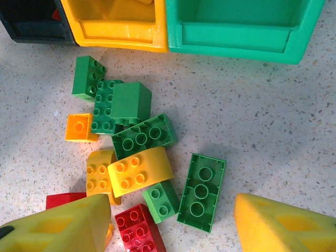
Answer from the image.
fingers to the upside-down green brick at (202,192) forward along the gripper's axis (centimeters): 7.5
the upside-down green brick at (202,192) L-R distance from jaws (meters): 0.029 to the right
